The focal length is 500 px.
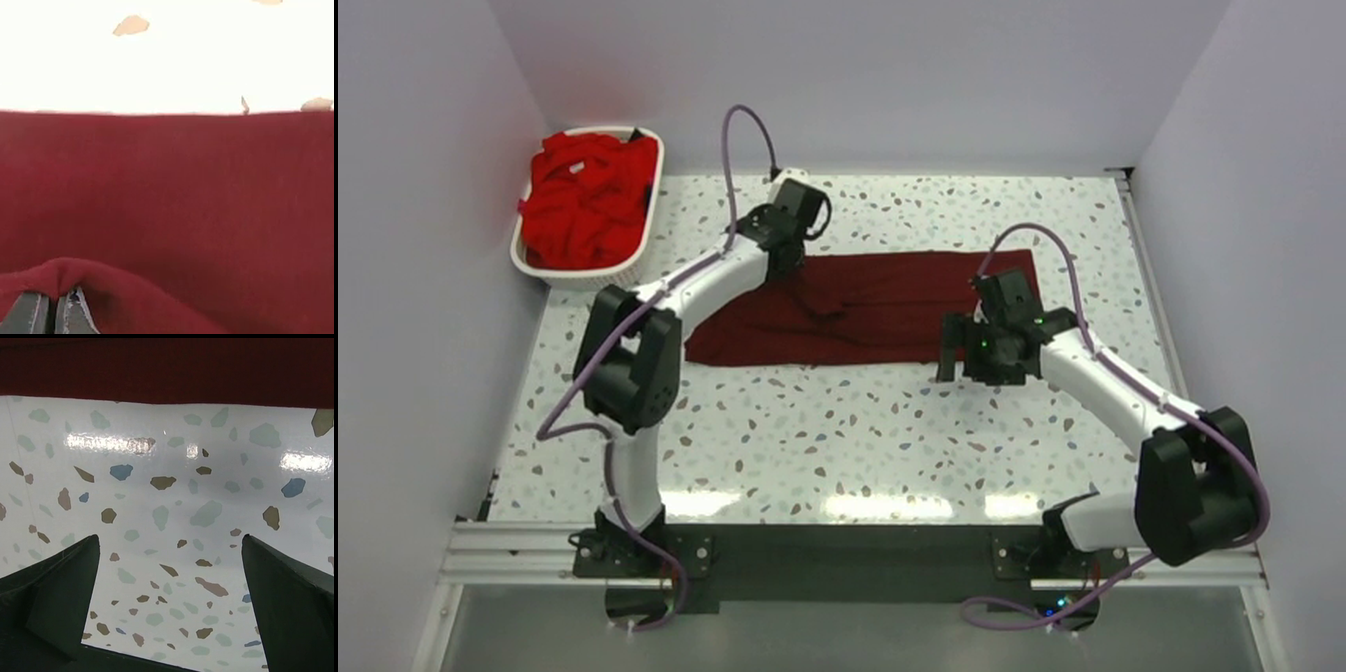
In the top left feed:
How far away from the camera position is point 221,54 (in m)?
0.245

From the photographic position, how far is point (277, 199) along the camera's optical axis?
0.235 metres

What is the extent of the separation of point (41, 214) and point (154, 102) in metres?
0.076

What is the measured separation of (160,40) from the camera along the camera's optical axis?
246 mm

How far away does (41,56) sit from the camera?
24.7cm

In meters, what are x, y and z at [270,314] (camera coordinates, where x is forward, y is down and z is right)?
(0.228, 0.066, 0.045)

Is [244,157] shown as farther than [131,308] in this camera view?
Yes

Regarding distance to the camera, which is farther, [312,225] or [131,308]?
[312,225]

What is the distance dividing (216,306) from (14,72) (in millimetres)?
149

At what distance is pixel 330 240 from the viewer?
0.233m

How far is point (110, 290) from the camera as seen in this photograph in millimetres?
188

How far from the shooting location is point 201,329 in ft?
0.711

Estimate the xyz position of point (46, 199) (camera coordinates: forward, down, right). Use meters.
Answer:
(0.235, 0.016, -0.058)

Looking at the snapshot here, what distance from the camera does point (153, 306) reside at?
0.202 meters

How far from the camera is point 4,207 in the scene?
0.236 metres

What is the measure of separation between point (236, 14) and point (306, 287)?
12.8 centimetres

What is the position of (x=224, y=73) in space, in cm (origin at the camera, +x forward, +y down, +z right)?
(24.4, -4.3, 2.5)

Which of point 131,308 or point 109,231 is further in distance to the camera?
point 109,231

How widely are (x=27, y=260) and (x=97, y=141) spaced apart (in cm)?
6.7

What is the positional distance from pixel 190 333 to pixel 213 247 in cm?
4.1

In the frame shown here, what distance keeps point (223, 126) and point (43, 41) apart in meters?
0.097
